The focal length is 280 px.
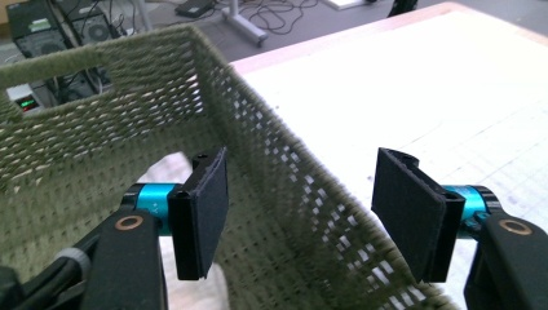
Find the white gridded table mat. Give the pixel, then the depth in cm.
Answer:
[454,91], 41.9 cm

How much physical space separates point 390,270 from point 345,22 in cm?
217.5

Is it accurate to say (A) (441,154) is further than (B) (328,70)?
No

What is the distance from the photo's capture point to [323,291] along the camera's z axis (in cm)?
21.7

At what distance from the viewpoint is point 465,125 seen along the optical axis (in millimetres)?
366

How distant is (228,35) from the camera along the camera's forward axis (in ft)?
6.025

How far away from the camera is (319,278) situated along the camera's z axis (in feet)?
0.728

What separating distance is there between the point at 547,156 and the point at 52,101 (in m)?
1.615

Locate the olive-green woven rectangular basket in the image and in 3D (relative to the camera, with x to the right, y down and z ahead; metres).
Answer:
(284,194), at (0.009, 0.031, 0.216)

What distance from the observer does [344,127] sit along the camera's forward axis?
357mm

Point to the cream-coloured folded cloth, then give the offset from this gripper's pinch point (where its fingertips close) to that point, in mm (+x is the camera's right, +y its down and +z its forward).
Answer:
(163, 169), offset (-106, 7, 130)

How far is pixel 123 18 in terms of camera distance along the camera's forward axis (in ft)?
6.383

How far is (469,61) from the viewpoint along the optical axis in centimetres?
47.9

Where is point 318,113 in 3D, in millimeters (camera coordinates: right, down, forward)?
(61, -55, 375)

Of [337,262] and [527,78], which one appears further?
[527,78]

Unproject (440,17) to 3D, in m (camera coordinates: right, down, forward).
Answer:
(0.362, -0.296, 0.601)

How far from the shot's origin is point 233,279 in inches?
8.82

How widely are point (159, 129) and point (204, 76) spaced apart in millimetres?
95

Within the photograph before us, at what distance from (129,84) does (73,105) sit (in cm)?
5.5

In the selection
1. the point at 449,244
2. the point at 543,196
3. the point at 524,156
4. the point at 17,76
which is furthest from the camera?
the point at 524,156
